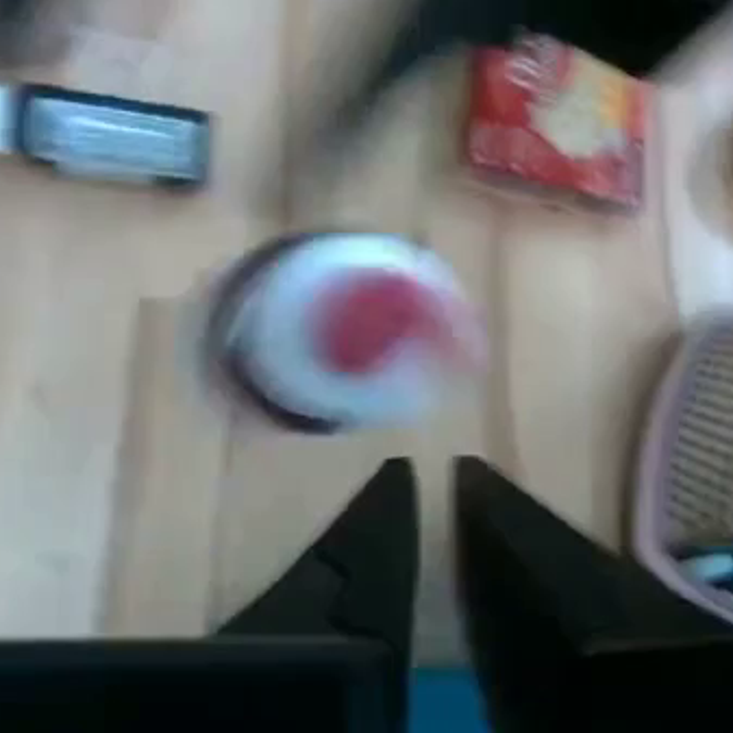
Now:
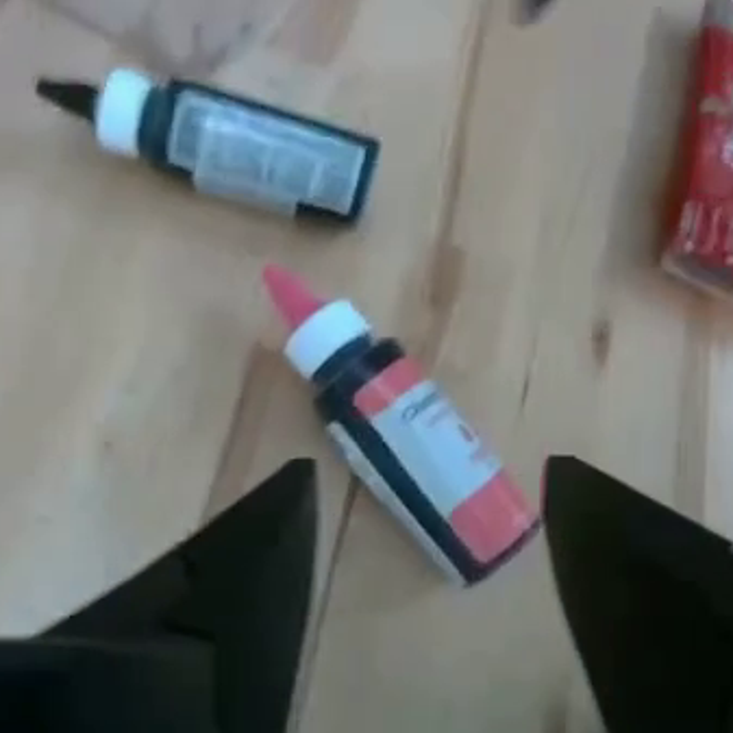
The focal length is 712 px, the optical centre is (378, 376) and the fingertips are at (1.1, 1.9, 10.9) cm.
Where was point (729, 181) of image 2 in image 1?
[511, 97]
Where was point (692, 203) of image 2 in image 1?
[480, 123]
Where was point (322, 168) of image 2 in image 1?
[167, 145]
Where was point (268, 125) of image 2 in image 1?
[112, 114]
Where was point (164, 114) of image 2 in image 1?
[20, 117]
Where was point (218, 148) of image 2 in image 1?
[72, 140]
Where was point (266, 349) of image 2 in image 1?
[148, 299]
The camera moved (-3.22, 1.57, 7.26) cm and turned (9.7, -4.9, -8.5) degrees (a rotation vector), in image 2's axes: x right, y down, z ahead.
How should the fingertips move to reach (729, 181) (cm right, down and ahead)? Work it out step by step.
Match in image 1: (511, 97)
Lens distortion: small
With the camera's turn undone = (511, 97) rotated by (-9.7, 4.9, 8.5) degrees = (598, 250)
Disparity in x = 598 - 729 = -131 px
Pixels from centre = 598 - 378 = 220 px
Depth = (focal length · move right - pixels from centre · move ahead) / disparity = (712 · (-3.22) - 220 · 7.26) / (-131) = (-2292.64 - 1597.2) / (-131) = -3889.84 / (-131) = 29.7 cm
Right of the camera ≈ 14.8 cm
Down from the camera ≈ -8.2 cm
Offset = (right, down, depth) - fingertips = (14.8, -8.2, 29.7) - (1.1, 1.9, 10.9) = (13.7, -10.1, 18.8) cm
Between the fingers? no
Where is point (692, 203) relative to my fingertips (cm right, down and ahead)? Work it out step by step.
Match in image 1: (480, 123)
Lens distortion: small
With the camera's turn undone = (480, 123) rotated by (-9.7, 4.9, 8.5) degrees = (564, 270)
Disparity in x = 564 - 692 = -128 px
Pixels from centre = 564 - 378 = 186 px
Depth = (focal length · move right - pixels from centre · move ahead) / disparity = (712 · (-3.22) - 186 · 7.26) / (-128) = (-2292.64 - 1350.36) / (-128) = -3643 / (-128) = 28.5 cm
Right of the camera ≈ 12.7 cm
Down from the camera ≈ -7.0 cm
Offset = (right, down, depth) - fingertips = (12.7, -7.0, 28.5) - (1.1, 1.9, 10.9) = (11.6, -8.9, 17.6) cm
Between the fingers? no
